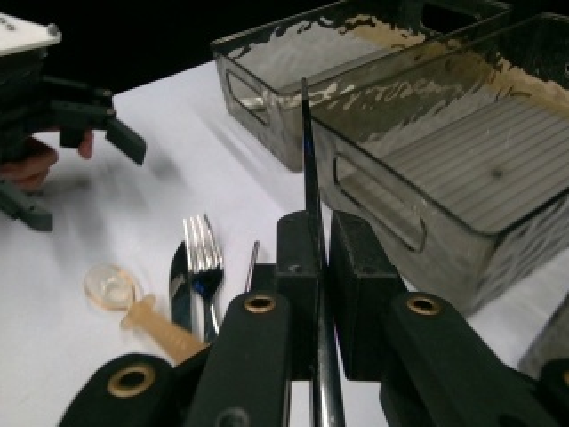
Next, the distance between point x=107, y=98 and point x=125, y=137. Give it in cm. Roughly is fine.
Somewhere around 4 centimetres.

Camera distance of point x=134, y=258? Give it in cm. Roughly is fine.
It's 30 centimetres away.

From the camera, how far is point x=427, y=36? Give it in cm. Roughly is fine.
Its depth is about 47 centimetres.

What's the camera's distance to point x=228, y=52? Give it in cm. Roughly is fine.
The camera is 40 centimetres from point x=228, y=52.

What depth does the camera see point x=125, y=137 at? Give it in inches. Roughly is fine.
Estimated at 12 inches.

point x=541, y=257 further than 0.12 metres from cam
Yes

